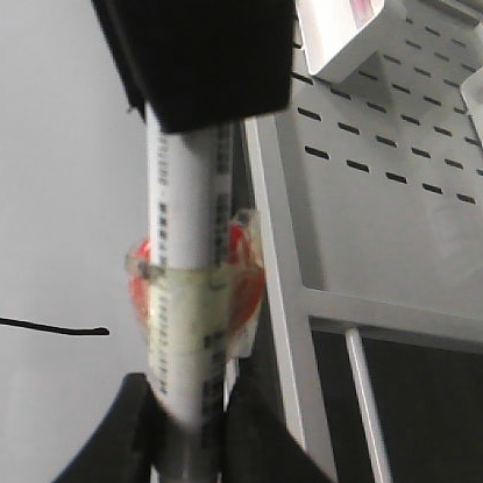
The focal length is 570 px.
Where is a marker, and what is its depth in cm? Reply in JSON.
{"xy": [190, 162], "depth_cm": 8.4}
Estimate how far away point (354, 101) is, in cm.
51.9
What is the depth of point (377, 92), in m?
0.547
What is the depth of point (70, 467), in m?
0.080
